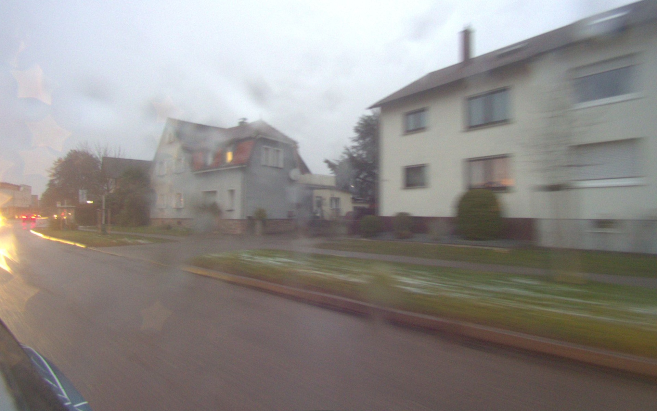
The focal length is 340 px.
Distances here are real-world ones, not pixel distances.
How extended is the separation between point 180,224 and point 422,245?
2185 cm

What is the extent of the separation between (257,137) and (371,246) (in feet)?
42.4

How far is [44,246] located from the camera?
640 inches

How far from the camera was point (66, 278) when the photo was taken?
8015mm

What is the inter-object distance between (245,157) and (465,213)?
1510cm

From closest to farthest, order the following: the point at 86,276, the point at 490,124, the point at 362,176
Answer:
the point at 86,276 → the point at 490,124 → the point at 362,176

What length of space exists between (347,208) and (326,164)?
877cm

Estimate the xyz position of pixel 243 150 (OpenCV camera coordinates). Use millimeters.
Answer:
(-5458, -3553, 23383)

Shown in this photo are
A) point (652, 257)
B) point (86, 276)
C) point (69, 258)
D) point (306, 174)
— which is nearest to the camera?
point (86, 276)

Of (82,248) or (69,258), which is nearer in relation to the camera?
(69,258)

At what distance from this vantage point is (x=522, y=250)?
1132cm

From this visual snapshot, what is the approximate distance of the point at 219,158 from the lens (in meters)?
25.1

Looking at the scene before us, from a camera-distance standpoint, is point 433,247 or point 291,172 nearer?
point 433,247

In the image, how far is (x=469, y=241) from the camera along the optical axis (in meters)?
13.0

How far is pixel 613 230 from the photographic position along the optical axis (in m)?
11.3

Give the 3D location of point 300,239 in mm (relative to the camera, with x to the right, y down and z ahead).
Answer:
(-1257, 1938, 19092)

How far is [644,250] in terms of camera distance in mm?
10196

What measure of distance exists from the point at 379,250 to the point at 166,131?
24697 millimetres

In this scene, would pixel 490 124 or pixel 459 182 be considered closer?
pixel 490 124

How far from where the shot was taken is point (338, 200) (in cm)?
3758

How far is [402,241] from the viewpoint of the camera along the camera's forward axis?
14.5m

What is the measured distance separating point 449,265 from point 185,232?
65.2 ft

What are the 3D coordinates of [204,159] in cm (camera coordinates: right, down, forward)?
(-914, -334, 2617)
